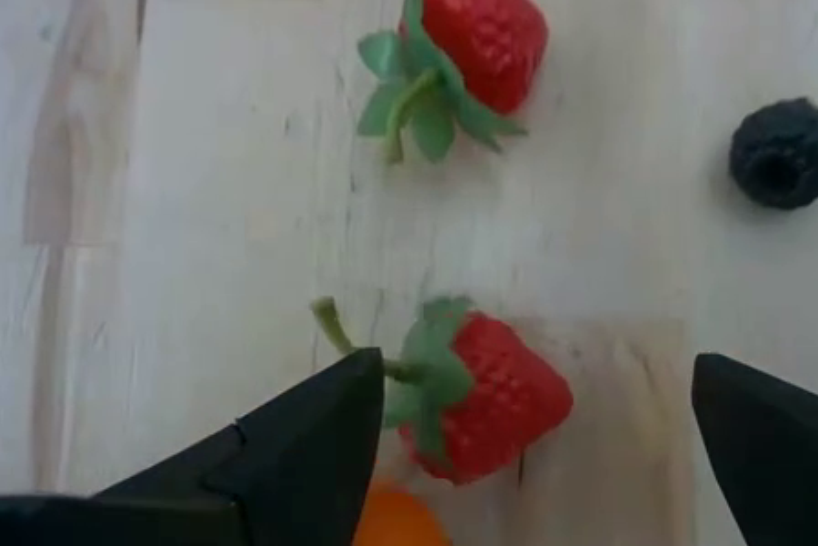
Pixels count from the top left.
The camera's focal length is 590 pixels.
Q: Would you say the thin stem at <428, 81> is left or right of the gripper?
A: left
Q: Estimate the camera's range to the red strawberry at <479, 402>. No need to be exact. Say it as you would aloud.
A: four inches
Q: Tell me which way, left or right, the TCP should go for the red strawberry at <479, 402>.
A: left
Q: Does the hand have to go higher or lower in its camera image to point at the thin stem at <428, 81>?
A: up
